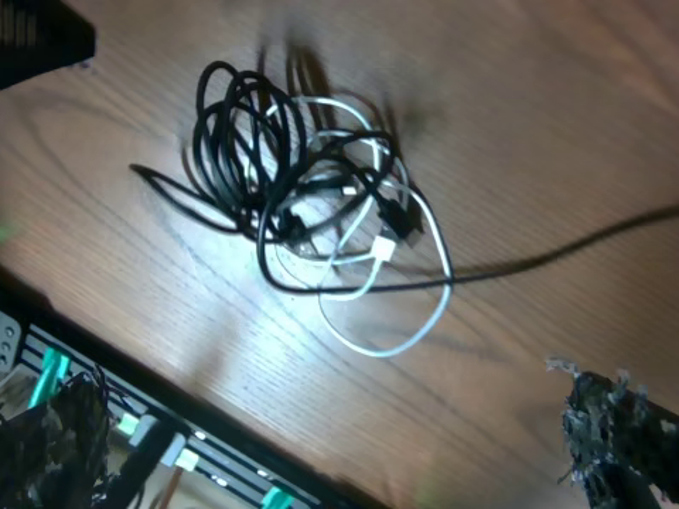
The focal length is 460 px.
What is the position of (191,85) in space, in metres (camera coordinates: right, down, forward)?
(-0.098, -0.112, 0.299)

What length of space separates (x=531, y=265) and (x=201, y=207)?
232 millimetres

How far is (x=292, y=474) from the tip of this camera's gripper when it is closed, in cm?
35.6

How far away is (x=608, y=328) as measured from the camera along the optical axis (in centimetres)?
31.0

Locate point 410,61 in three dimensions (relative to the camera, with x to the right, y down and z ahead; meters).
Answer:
(0.042, -0.113, 0.268)

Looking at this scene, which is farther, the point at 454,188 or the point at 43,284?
the point at 43,284

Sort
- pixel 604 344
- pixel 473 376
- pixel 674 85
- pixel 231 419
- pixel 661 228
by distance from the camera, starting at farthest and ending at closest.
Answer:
pixel 231 419 → pixel 473 376 → pixel 604 344 → pixel 661 228 → pixel 674 85

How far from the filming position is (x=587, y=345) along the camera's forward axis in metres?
0.32

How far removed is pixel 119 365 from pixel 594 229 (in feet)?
1.29

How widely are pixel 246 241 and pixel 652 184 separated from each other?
0.26 metres

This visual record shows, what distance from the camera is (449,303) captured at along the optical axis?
325mm

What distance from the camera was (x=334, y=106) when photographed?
0.29 metres

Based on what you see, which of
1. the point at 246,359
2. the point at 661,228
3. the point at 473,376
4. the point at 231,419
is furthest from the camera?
the point at 231,419

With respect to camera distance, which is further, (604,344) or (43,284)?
(43,284)

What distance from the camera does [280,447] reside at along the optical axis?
1.364 ft

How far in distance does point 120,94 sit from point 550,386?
36.9 centimetres

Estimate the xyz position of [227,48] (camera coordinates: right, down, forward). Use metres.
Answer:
(-0.071, -0.130, 0.285)

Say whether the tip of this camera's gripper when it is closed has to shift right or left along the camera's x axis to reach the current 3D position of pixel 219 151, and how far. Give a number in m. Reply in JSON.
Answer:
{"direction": "left", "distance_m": 0.073}

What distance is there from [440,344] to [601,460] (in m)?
0.26

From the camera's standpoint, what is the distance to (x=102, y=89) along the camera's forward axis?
0.31 metres

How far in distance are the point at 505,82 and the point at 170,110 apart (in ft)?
0.71

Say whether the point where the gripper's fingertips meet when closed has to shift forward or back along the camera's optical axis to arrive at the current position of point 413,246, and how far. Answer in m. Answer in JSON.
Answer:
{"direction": "forward", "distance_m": 0.217}

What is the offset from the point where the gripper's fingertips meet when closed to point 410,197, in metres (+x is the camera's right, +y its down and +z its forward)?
(0.049, -0.072, 0.206)

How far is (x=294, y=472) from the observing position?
0.41m

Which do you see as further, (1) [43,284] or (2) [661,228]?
(1) [43,284]

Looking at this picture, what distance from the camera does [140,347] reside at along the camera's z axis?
0.40m

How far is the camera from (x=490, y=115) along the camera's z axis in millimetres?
272
